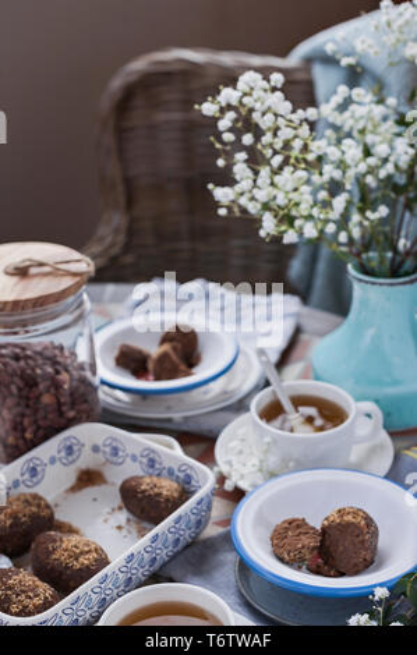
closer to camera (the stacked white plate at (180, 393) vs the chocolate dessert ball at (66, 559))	chocolate dessert ball
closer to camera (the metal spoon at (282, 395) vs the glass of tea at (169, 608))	glass of tea
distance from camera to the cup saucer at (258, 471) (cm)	114.6
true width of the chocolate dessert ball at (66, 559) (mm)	46
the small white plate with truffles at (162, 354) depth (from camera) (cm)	128.2
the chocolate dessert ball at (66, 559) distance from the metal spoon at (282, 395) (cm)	26.1
